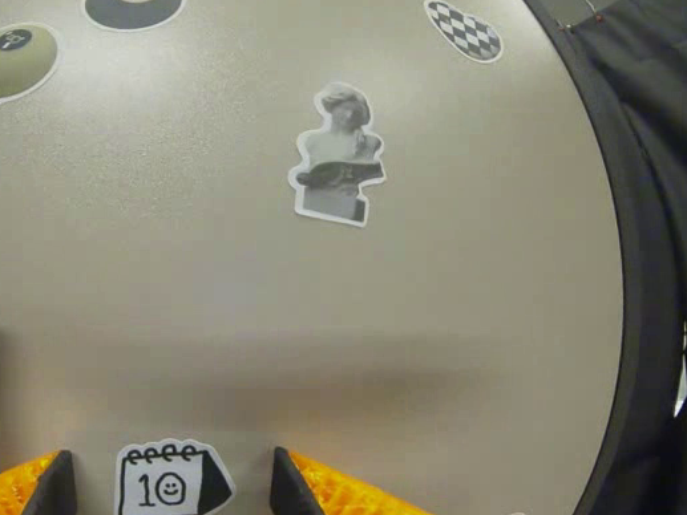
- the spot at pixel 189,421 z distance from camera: 131 millimeters
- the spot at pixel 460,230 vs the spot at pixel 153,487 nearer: The spot at pixel 153,487
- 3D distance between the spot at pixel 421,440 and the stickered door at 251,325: 87 millimeters
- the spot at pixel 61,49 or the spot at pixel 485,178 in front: The spot at pixel 61,49
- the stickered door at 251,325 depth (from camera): 144 millimeters
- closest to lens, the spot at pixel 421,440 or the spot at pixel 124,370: The spot at pixel 124,370
